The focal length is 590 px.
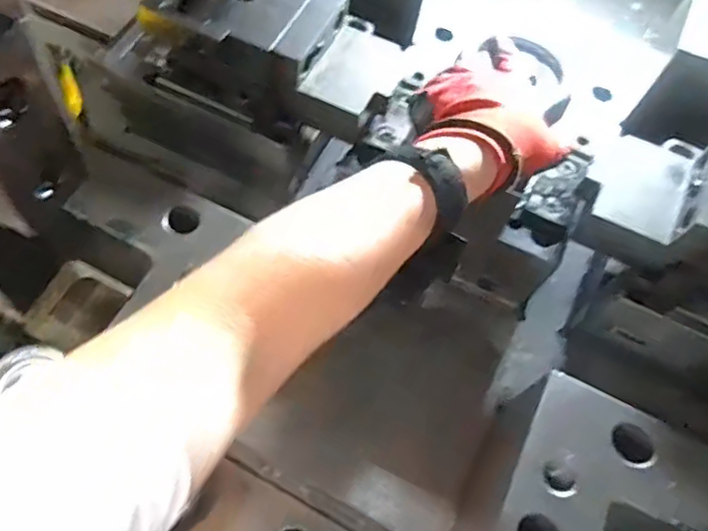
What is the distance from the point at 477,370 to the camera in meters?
0.506

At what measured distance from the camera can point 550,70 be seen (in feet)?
1.976

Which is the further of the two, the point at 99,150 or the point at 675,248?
the point at 99,150

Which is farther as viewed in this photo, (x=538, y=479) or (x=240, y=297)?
(x=538, y=479)

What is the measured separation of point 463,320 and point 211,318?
31.1cm

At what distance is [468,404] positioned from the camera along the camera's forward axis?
0.504 metres

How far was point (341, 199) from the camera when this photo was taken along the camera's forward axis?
0.315m

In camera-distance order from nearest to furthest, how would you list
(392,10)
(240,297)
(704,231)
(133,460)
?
(133,460)
(240,297)
(704,231)
(392,10)

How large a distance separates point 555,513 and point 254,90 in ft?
1.295

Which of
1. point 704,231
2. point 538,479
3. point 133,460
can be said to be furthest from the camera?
point 704,231

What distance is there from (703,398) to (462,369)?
0.201 m

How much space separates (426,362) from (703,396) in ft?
0.747

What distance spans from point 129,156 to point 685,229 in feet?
1.569

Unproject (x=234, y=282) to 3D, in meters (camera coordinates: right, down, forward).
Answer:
(-0.052, 0.008, 0.249)

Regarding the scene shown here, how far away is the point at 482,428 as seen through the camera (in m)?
0.494

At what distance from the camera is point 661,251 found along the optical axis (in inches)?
18.29

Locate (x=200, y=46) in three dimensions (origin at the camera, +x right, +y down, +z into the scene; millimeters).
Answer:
(-129, -181, 481)

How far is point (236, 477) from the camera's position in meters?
0.552

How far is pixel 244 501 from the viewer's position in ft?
1.802

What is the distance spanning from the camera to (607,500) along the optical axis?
385mm

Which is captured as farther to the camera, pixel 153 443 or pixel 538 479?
pixel 538 479

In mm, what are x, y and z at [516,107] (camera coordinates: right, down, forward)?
(152, -151, 596)

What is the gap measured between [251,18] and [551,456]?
1.303ft
